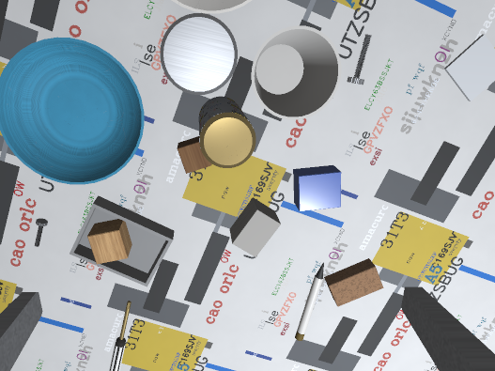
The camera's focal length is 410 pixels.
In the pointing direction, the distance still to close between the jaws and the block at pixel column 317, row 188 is 38.9 centimetres.
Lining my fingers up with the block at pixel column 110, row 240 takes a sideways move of 13.3 centimetres to the left.
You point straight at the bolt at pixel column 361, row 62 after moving 16.6 centimetres to the right and 3.2 centimetres up.
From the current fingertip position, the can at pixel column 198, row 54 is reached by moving 2.1 centimetres to the left, 4.2 centimetres up and 38.3 centimetres forward.
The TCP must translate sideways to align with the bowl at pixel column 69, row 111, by 17.7 centimetres to the left.
